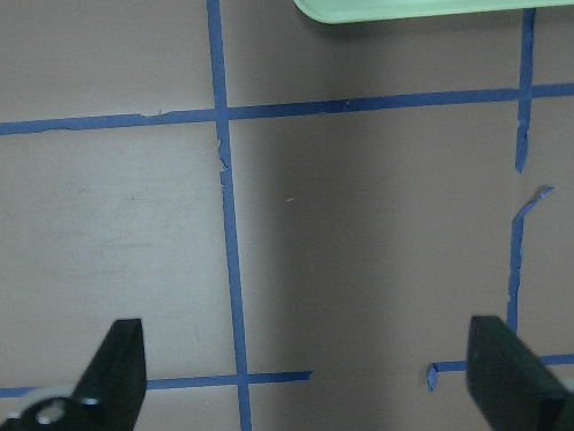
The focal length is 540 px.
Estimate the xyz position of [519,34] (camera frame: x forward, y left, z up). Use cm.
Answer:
(41.9, -17.9, 14.0)

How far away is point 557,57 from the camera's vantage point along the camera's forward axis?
42.5 centimetres

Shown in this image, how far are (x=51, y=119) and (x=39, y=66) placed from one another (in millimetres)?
42

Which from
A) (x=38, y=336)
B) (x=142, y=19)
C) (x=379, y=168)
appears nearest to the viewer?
(x=142, y=19)

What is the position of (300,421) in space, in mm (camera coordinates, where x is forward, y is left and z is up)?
(507, -13, -191)

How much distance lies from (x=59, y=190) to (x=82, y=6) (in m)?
0.15

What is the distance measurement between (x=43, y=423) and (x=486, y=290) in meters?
0.44

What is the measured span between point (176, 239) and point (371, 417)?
0.24m

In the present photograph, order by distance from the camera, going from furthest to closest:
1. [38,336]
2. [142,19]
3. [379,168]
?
[38,336], [379,168], [142,19]

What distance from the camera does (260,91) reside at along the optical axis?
1.390 ft

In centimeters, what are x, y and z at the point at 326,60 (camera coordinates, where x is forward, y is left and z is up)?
(41.9, -3.0, 12.1)

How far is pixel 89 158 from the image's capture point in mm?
432

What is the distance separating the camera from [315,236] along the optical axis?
0.46 metres

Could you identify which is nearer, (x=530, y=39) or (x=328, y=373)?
(x=530, y=39)

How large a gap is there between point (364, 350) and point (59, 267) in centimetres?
27.6

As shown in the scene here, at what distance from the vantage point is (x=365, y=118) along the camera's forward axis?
43.3cm

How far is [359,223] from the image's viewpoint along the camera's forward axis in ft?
1.50

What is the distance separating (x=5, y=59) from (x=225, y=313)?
0.898 ft

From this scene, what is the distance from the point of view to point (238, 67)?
41.8 centimetres

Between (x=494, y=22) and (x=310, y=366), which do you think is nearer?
(x=494, y=22)

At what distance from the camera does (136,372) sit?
136mm

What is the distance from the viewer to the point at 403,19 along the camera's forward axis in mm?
413

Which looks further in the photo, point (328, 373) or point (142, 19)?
point (328, 373)
